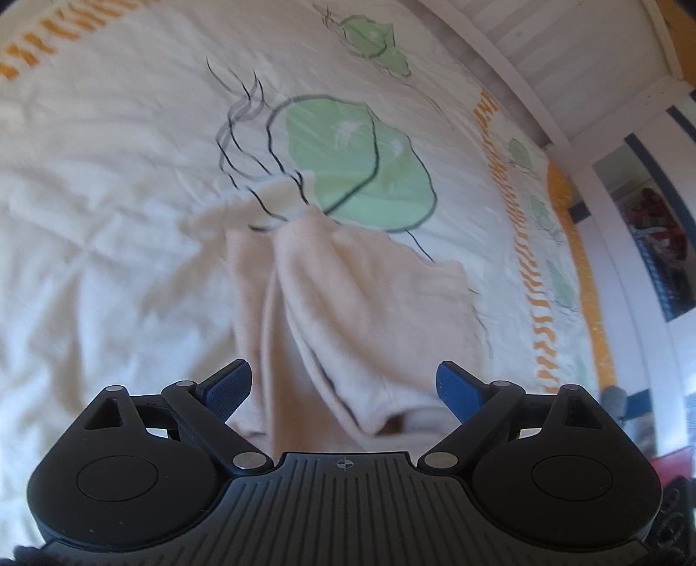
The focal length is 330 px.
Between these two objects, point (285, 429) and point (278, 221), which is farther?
point (278, 221)

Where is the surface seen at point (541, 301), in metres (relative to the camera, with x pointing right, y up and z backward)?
(0.363, -0.018, -0.517)

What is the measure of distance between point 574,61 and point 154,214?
4.463 feet

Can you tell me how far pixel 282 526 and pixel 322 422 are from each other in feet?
0.484

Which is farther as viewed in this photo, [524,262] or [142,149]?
[524,262]

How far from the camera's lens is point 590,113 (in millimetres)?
896

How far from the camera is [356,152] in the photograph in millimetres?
352

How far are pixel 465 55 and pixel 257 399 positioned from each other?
1.148 metres

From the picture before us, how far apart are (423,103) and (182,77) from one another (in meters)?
0.504

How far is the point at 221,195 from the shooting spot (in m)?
0.215

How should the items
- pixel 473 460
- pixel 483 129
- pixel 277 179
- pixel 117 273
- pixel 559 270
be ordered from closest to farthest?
pixel 473 460 < pixel 117 273 < pixel 277 179 < pixel 559 270 < pixel 483 129

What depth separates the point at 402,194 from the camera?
0.358 m

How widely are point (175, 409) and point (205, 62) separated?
1.178 feet

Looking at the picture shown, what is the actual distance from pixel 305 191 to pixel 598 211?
115.4 centimetres

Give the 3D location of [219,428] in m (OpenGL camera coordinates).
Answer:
(-0.031, -0.034, -0.071)

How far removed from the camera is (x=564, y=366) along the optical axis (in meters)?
0.489

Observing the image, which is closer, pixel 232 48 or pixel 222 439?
pixel 222 439

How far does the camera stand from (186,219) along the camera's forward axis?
18.9cm

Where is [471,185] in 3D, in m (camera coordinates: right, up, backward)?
(0.227, 0.188, -0.524)

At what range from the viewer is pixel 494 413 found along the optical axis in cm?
7.5

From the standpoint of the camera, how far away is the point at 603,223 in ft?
2.828

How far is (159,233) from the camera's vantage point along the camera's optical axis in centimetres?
17.5

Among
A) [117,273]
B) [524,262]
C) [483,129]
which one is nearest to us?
[117,273]
